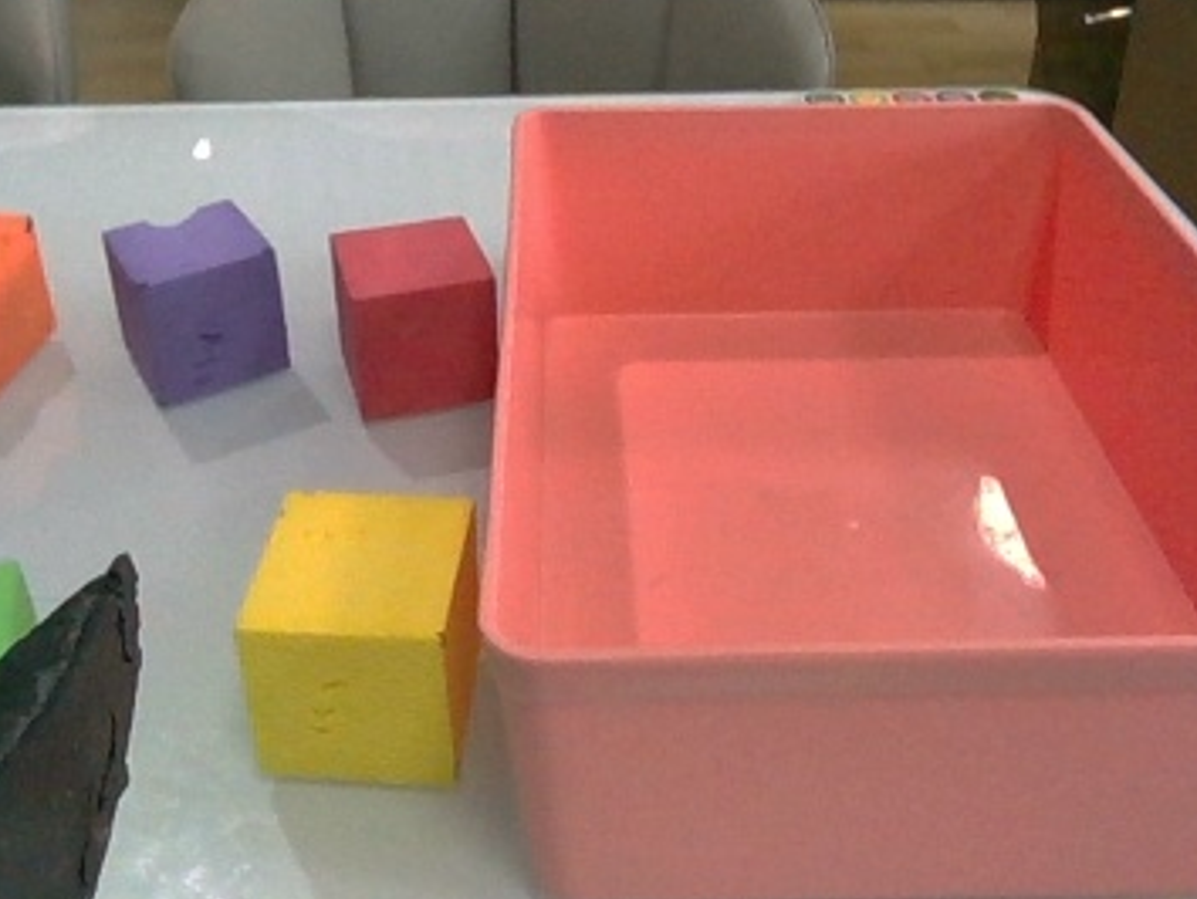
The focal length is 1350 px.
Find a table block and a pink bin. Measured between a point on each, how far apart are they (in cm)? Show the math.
Table block: pixel (414, 282), depth ≈ 54.7 cm
Pink bin: pixel (911, 451), depth ≈ 53.7 cm
Difference across the image ≈ 21.0 cm
Depth difference = 54.7 − 53.7 = 1.0 cm
Total distance = √(difference across the image² + depth difference²) = √(21.0² + 1.0²) = 21.0 cm
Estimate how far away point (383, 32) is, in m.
1.07
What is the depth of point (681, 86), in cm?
103.6
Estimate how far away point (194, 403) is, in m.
0.58
